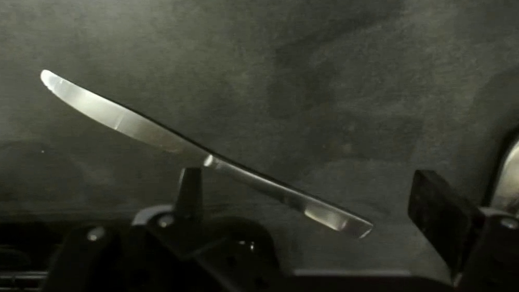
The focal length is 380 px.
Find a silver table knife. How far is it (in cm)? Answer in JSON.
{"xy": [155, 133], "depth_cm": 22.4}
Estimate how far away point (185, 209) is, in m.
0.122
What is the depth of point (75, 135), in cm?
23.3
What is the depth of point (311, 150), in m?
0.220
